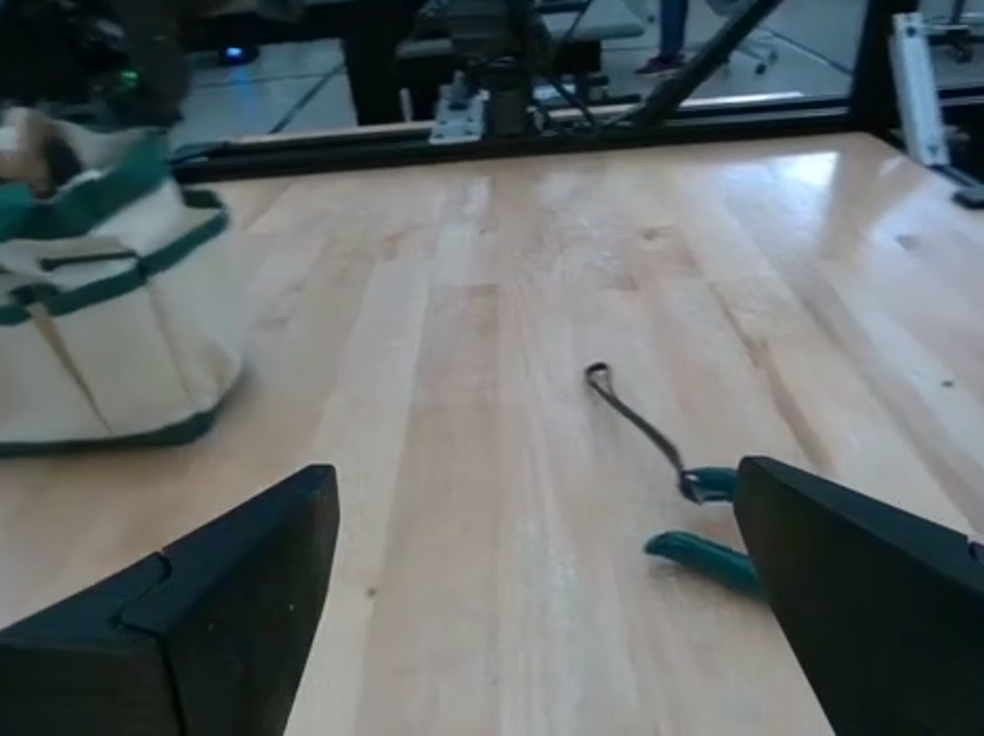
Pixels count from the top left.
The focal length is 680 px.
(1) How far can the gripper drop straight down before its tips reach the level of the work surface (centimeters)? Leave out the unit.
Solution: 14.0
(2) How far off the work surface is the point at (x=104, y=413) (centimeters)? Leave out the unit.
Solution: 4.4
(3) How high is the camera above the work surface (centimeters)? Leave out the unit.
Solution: 21.8
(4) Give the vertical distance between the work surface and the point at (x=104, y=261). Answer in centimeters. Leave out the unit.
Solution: 11.1
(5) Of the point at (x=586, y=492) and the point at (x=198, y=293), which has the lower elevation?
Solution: point at (x=586, y=492)
